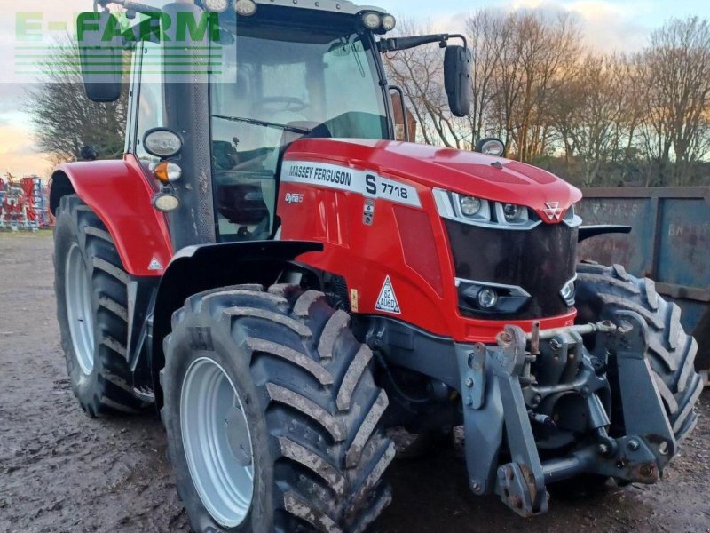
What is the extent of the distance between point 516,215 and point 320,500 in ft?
4.18

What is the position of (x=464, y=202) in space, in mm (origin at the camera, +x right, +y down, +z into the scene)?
(421, -244, 2537)

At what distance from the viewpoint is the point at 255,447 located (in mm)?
2340

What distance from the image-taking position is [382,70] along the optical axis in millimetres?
3768

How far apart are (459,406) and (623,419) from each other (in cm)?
66

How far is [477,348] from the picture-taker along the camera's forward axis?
2404 mm

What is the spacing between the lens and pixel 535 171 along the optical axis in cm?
287

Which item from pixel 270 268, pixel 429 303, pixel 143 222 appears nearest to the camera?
pixel 429 303

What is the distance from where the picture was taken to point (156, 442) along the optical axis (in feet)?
13.0

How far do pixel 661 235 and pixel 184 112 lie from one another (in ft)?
13.2

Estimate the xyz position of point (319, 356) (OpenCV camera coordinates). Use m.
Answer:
(-0.13, 0.32, 2.32)

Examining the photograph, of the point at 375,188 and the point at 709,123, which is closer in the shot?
the point at 375,188

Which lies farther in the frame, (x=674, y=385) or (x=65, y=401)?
(x=65, y=401)

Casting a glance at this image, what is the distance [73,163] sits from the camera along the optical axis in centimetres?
425

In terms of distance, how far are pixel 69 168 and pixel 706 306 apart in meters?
4.55

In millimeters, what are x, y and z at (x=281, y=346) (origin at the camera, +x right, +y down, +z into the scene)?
(-255, 280, 2303)

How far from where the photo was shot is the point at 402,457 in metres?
3.68

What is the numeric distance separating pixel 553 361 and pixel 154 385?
6.34 ft

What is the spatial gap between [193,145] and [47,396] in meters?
2.72

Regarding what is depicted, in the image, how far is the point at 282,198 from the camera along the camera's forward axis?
328 centimetres

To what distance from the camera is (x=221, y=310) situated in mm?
2484

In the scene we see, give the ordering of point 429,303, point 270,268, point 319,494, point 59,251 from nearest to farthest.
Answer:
point 319,494
point 429,303
point 270,268
point 59,251

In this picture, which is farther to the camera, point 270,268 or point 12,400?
point 12,400
